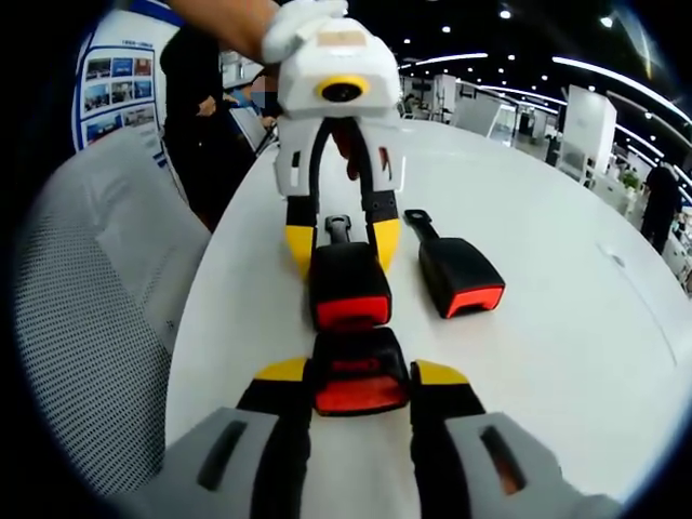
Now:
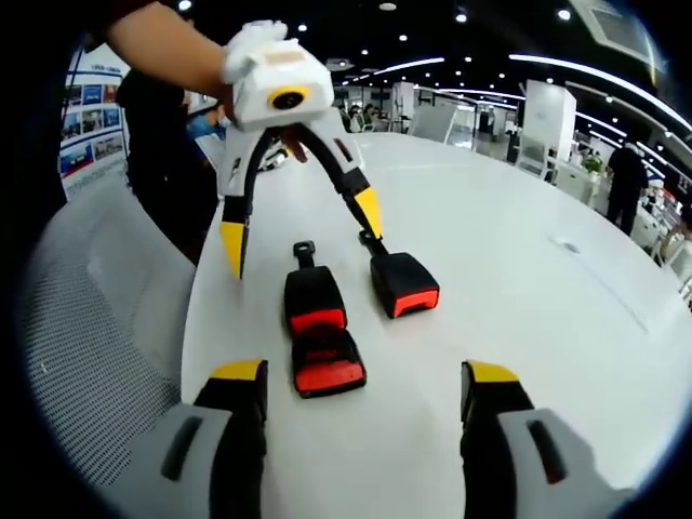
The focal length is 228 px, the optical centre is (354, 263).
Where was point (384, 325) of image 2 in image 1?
[432, 325]
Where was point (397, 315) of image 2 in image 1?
[450, 314]
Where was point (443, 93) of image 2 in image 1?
[485, 90]
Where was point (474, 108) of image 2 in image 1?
[515, 108]
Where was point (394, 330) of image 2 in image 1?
[445, 332]
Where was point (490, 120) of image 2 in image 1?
[530, 122]
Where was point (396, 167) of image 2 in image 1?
[441, 152]
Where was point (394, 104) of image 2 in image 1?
[435, 96]
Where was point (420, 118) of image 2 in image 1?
[461, 113]
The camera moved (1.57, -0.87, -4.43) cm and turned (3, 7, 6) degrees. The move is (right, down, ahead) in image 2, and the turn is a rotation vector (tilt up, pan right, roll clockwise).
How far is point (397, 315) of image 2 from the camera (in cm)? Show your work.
Match in image 1: (450, 314)
Lens distortion: too large to triangulate
Estimated depth ≈ 20.1 cm
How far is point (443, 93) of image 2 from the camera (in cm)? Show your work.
Match in image 1: (485, 90)
Lens distortion: too large to triangulate
Estimated depth ≈ 483.9 cm
